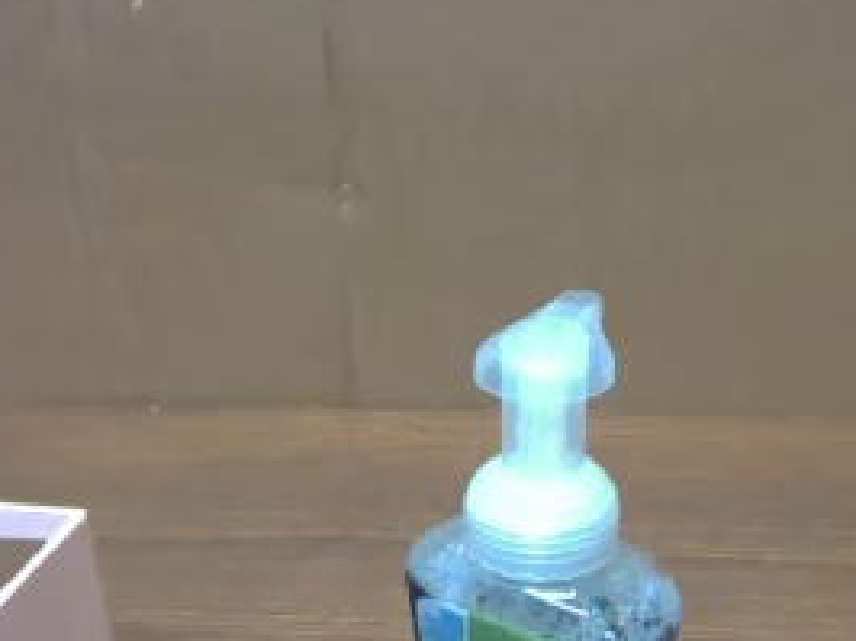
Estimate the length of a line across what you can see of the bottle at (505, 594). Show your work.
Physical span ≈ 7.5 cm
Edges: (410, 594), (677, 594)
Span in pixels = 677 − 410 = 267 px
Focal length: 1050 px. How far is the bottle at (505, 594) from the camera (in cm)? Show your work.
Depth = focal length × physical span ÷ span in pixels = 1050 × 7.5 ÷ 267 = 29.5 cm
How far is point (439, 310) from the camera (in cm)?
61.1
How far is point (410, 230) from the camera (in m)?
0.59
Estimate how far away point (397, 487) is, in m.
0.54
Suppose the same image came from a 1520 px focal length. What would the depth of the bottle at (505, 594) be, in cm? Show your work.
Depth = focal length × physical span ÷ span in pixels = 1520 × 7.5 ÷ 267 = 42.7 cm
